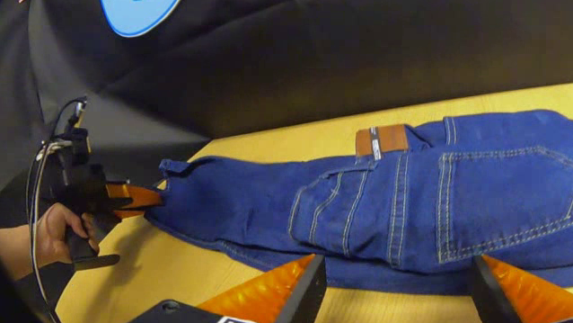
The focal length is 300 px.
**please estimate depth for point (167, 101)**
approximately 67.5 cm

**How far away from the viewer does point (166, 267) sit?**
approximately 37.0 cm

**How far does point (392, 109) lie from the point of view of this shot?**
approximately 47.0 cm

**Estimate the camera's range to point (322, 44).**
approximately 42.0 cm

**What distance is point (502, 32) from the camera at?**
approximately 28.2 cm

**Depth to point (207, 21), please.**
approximately 45.5 cm

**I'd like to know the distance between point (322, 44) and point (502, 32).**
approximately 27.8 cm

